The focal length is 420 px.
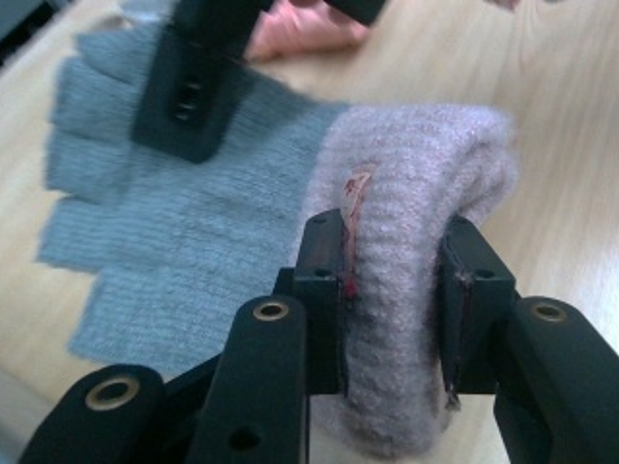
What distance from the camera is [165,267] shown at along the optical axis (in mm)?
134

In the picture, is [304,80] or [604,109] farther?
[304,80]

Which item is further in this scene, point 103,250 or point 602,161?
point 602,161

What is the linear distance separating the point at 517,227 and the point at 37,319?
27.2 centimetres

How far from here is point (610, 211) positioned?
0.589 ft

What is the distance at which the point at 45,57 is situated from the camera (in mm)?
434

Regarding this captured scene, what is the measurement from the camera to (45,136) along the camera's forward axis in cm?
36.1

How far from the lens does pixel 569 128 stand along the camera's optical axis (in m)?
0.207

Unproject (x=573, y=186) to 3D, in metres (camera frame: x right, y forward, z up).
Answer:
(0.127, 0.191, 0.022)

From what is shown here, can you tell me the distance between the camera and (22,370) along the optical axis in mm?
245

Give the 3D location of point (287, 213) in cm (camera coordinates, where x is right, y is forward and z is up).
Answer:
(-0.7, 14.4, 0.6)

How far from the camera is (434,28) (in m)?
0.276

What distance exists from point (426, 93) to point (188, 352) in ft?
0.668

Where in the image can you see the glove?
[176,223]

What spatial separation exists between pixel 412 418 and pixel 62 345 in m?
0.225

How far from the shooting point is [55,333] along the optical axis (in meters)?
0.250

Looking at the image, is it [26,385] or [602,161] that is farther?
[26,385]
